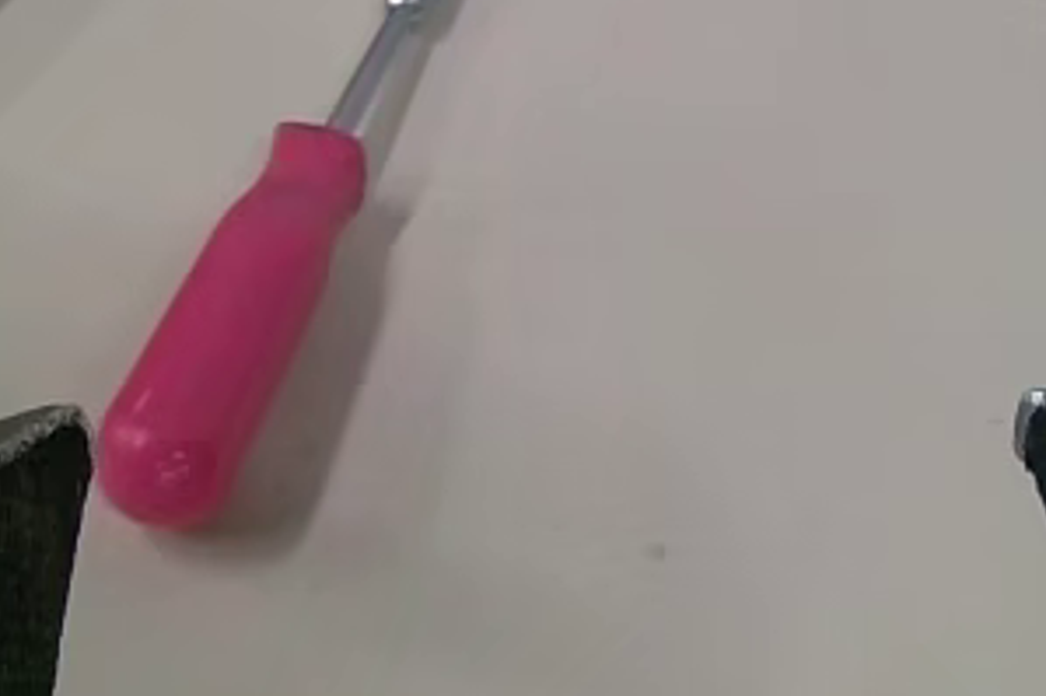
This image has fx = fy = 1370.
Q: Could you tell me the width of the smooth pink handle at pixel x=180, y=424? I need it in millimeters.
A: 20 mm
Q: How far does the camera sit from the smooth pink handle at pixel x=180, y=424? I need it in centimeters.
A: 19.6 cm
